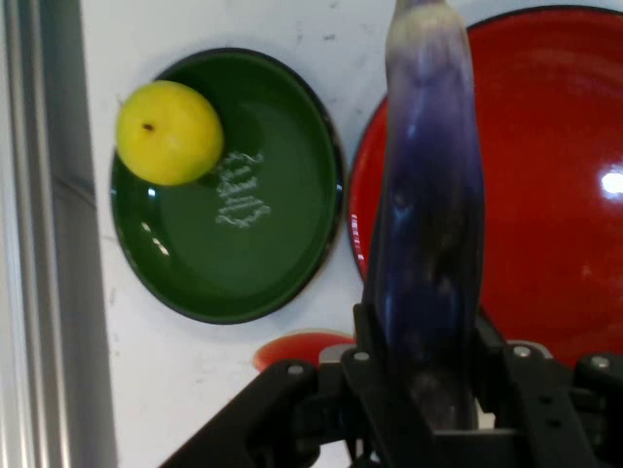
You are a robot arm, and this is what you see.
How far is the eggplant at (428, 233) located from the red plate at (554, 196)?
11.2 inches.
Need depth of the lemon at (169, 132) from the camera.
17.8 inches.
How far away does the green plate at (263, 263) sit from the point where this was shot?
19.5 inches.
